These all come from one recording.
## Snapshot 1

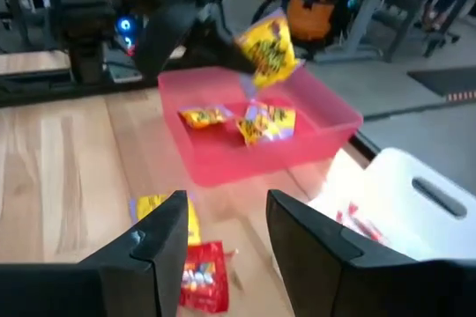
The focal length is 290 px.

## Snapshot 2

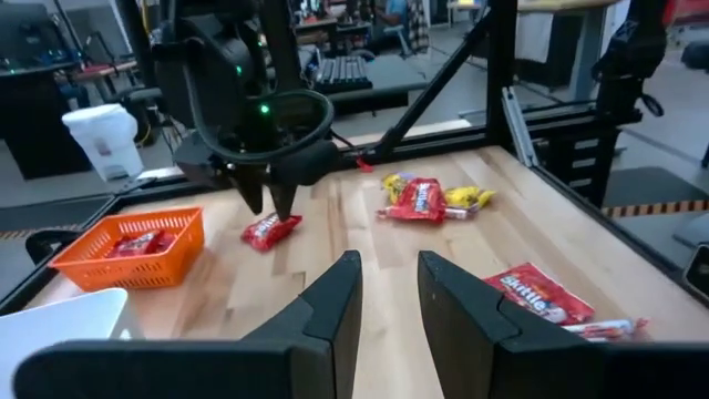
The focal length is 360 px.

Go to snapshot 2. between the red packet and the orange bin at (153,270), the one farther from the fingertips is the orange bin.
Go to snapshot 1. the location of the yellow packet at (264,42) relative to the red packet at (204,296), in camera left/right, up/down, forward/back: 6.1 cm to the right, 23.9 cm up and 3.2 cm forward
